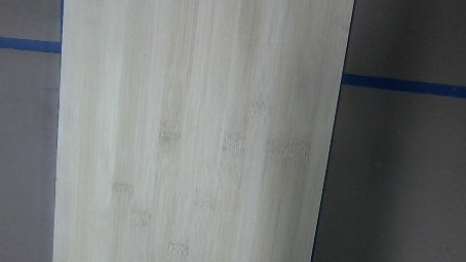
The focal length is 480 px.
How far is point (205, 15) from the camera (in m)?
0.402
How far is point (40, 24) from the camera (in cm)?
41.9
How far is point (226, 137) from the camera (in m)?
0.422
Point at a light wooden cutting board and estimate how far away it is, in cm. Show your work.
Pixel: (203, 58)
Endpoints: (60, 111), (328, 145)
Size in the image = sqrt((328 - 60)**2 + (145 - 111)**2) = 270 px
Real size ~ 24.2 cm
Distance = focal length * real size / size in the image = 480 * 24.2 / 270 = 43.0 cm
